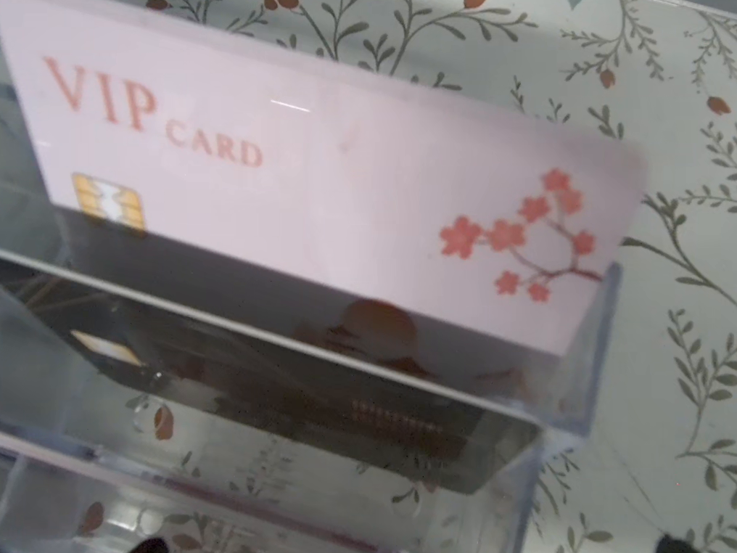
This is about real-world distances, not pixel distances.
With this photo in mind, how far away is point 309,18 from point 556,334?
0.580 ft

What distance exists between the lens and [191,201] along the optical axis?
77 mm

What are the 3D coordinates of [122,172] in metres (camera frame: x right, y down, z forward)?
(-0.036, -0.014, 0.078)

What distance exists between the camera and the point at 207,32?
6.5 cm

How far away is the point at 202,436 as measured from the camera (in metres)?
0.157

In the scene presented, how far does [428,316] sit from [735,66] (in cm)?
19.4

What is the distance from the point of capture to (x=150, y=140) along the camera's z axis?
0.240 feet

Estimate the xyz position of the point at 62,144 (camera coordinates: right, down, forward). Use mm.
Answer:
(-45, -18, 78)

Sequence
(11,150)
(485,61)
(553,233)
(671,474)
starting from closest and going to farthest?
(553,233), (11,150), (671,474), (485,61)

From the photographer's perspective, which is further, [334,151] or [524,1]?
[524,1]

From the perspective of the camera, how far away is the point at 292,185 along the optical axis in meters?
0.070

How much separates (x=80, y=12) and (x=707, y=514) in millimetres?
189

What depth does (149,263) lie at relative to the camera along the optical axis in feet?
0.281

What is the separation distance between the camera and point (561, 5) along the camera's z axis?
7.72 inches

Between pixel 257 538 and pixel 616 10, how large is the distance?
22.6 centimetres

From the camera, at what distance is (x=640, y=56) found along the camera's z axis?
187mm

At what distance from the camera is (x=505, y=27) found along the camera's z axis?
0.195 meters

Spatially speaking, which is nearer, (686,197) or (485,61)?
(686,197)

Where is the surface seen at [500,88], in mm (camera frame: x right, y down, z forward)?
(52, -68, 188)

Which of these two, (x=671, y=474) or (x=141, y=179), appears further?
(x=671, y=474)

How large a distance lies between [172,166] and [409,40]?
14.9cm

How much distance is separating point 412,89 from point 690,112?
173 mm

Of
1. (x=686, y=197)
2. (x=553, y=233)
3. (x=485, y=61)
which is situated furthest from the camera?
(x=485, y=61)
